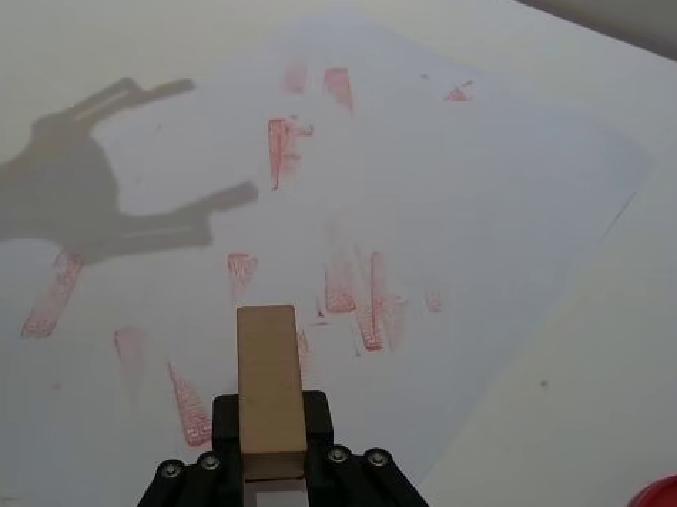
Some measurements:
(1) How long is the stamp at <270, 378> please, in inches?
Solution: Around 2.0 inches
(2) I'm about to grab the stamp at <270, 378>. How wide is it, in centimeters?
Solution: Around 1.8 centimeters
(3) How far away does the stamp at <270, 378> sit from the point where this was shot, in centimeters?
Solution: Around 16.1 centimeters
